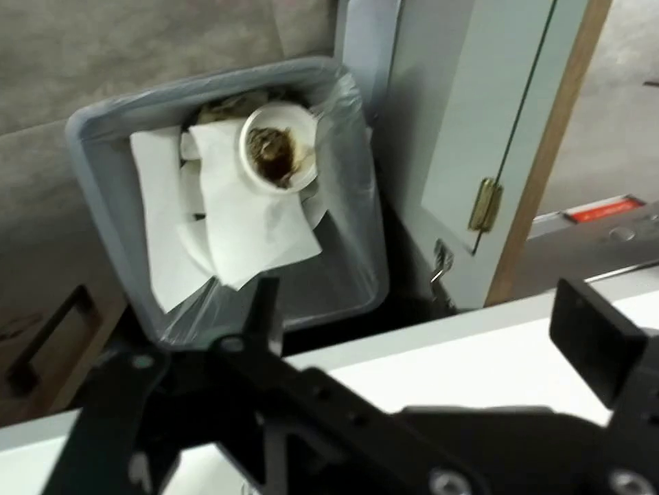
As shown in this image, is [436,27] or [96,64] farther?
[96,64]

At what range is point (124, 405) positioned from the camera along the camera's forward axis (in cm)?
9.3

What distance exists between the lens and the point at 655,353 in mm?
113

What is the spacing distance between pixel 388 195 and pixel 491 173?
0.42m

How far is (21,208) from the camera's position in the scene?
1207 millimetres

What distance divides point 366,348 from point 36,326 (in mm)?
519

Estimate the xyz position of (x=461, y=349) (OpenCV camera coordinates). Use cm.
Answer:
(11.8, 9.2, 45.3)

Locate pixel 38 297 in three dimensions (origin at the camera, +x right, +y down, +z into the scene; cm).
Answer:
(-49.1, 8.4, 84.0)

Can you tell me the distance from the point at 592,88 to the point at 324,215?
938 millimetres

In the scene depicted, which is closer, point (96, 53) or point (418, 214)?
point (418, 214)

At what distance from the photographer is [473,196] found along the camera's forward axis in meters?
0.56

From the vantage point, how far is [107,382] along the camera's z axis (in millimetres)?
100

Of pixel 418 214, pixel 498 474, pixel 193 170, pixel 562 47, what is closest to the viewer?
pixel 498 474

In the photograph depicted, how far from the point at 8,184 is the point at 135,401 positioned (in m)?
1.32

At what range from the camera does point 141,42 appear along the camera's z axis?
1143 millimetres

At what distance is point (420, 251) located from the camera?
0.72 metres

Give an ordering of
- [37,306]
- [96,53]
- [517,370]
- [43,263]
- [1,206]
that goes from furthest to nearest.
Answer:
[1,206]
[96,53]
[43,263]
[37,306]
[517,370]

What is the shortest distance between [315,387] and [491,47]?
568 mm

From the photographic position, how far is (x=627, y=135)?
106.3 centimetres

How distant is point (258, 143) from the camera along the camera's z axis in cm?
90.7

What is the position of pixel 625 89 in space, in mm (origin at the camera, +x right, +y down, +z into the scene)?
(781, -418, 1344)

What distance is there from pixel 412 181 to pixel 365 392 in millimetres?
422

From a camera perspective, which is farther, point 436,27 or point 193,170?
point 193,170
